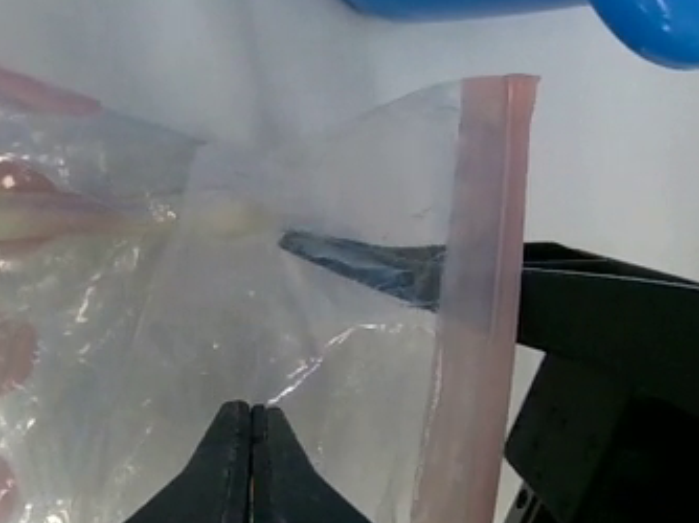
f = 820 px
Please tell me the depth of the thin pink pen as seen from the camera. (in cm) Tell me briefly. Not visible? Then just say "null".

null

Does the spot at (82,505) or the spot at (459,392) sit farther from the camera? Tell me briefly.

The spot at (82,505) is farther.

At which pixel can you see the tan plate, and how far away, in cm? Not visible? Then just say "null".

null

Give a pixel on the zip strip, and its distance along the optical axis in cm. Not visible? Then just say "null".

(484,287), 17.5 cm

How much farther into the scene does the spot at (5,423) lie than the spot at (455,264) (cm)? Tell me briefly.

Something like 3.8 cm.

